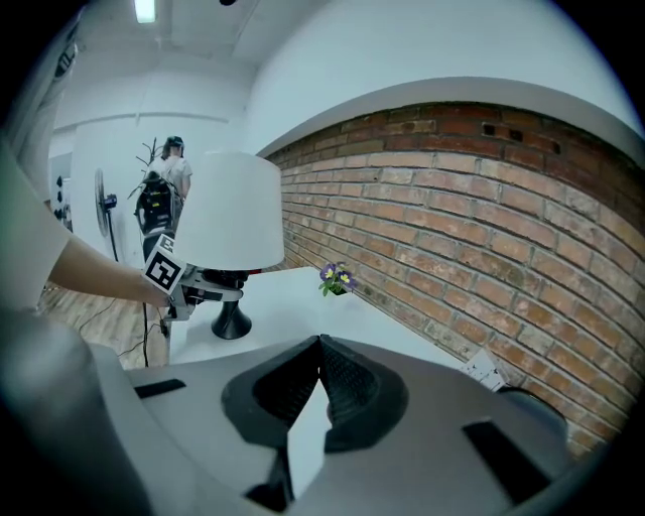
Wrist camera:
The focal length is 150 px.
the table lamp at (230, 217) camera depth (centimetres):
20
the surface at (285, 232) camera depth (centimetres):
100
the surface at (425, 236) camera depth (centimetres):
38
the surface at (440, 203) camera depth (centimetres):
34
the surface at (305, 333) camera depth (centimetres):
37
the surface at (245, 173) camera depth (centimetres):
20
